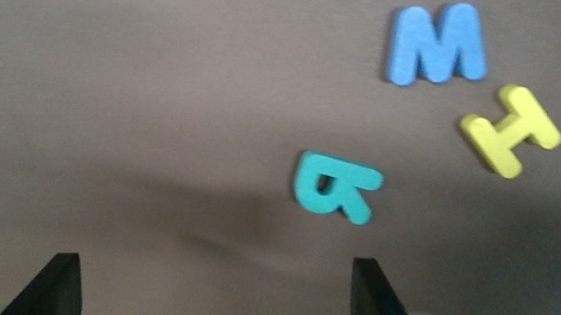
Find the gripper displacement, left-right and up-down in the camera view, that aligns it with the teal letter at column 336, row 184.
Move the gripper 4.9 centimeters right and 2.6 centimeters up.
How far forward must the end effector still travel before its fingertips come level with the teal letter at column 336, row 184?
3.4 centimeters along the approach axis.
